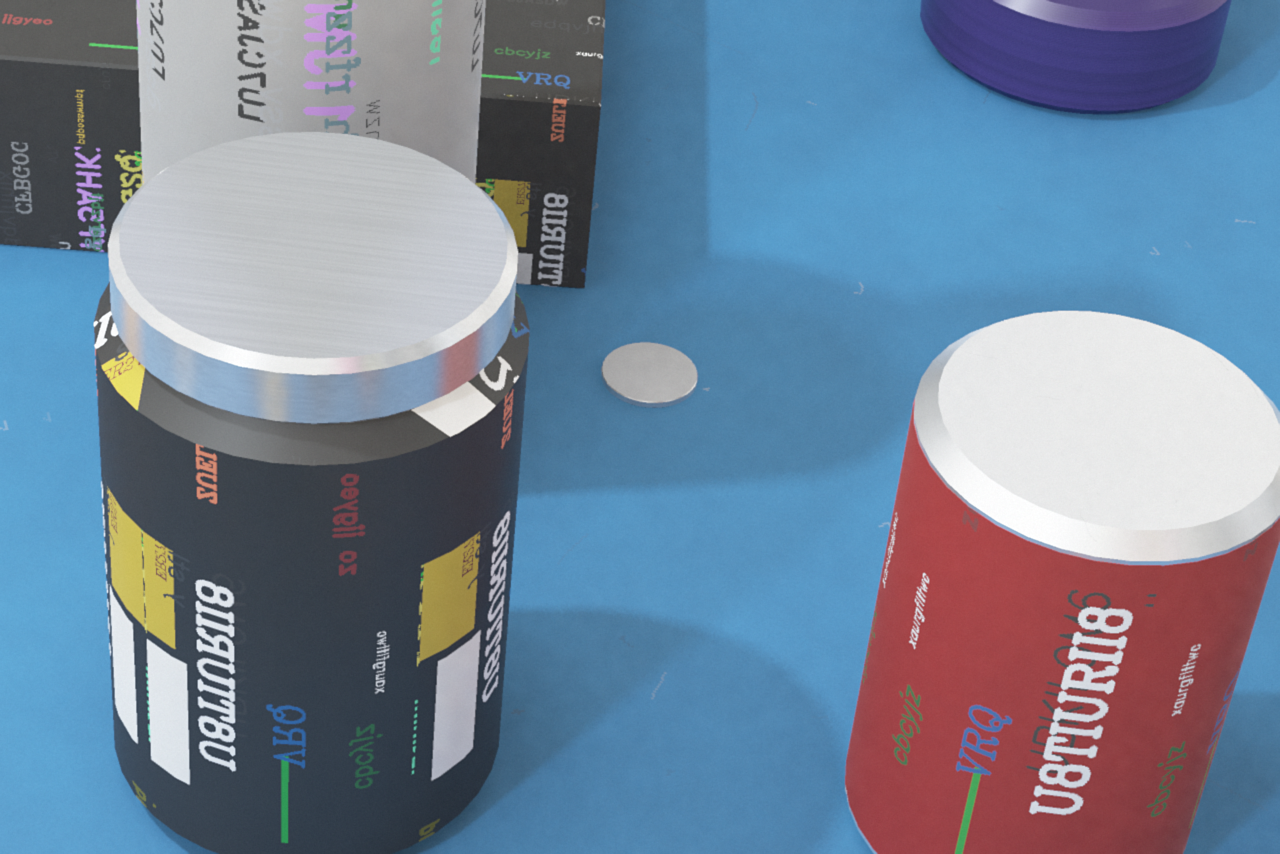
depth to the can located at (1063, 591): 20 inches
distance camera to the jar located at (309, 491): 20 inches
Euclidean distance point (1063, 701) to the jar located at (309, 491): 6 inches
